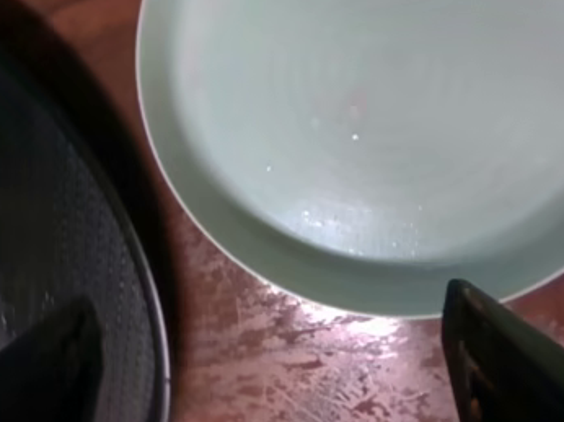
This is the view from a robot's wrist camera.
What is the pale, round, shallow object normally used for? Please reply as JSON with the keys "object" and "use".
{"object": "plate", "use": "serving and holding food"}
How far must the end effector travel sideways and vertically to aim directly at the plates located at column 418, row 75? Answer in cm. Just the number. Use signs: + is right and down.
[6.1, -0.8]
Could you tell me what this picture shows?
A pale greenish-white plate sits on a worn reddish-brown surface beside a dark, round-edged object, with dark gripper fingers at the lower corners.
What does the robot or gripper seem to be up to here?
It seems to be reaching toward the tableware, perhaps to pick up or move a dish.
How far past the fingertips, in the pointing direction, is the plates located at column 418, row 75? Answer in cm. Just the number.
12.4
